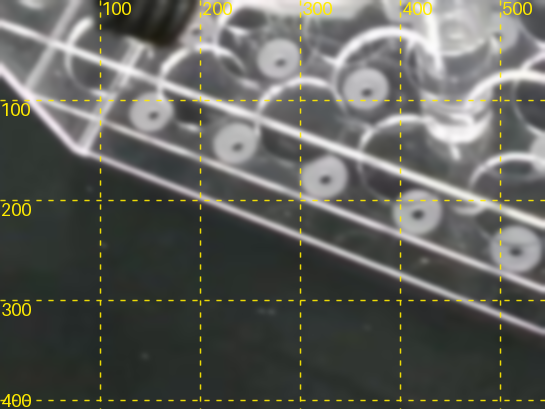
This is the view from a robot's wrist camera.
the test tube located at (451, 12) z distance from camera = 7.6 in
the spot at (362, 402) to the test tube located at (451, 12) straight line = 3.5 in
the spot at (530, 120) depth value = 9.5 in
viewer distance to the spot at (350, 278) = 9.5 in
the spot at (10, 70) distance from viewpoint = 8.9 in
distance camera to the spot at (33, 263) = 10.2 in
